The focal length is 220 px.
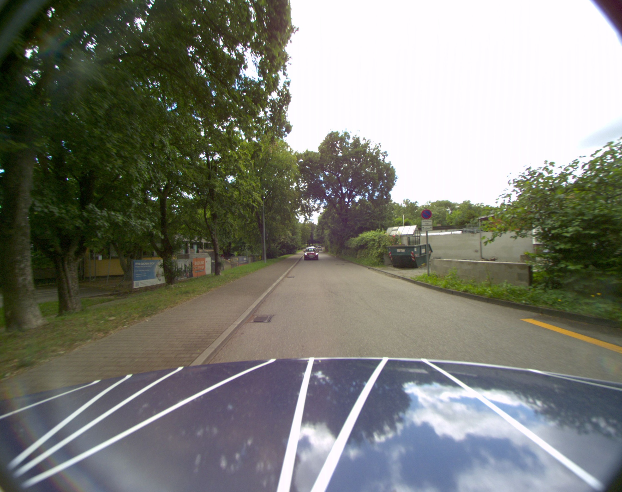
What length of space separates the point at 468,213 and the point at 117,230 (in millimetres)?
30894

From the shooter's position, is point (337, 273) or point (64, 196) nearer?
point (64, 196)

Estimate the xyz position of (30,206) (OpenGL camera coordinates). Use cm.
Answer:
(-521, 78, -403)

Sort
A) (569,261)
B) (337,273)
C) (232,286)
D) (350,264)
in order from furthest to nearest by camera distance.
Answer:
(350,264) → (337,273) → (232,286) → (569,261)

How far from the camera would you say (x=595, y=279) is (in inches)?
171

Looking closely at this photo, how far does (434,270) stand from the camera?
922 centimetres

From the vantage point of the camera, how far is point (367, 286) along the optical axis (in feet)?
29.8

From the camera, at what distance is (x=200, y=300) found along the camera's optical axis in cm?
661

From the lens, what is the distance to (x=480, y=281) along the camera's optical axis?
696 centimetres

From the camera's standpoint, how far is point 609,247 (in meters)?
4.24

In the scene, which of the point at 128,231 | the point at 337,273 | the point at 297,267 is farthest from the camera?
the point at 297,267

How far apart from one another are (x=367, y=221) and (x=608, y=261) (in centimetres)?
2599

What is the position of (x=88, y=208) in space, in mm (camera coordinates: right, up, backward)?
(-5863, 1053, -5732)

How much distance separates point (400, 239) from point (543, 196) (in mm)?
12819

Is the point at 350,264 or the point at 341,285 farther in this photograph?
the point at 350,264

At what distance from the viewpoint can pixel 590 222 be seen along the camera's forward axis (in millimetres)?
4446

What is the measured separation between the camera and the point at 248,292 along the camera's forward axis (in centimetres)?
792

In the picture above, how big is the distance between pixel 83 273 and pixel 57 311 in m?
15.4

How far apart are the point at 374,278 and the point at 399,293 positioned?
3.79m

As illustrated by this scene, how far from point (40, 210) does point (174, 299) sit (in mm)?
3465

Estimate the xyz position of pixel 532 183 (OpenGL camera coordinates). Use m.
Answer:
(6.78, 2.00, -6.71)

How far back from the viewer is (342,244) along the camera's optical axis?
35.5 meters

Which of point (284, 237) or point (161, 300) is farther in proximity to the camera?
point (284, 237)
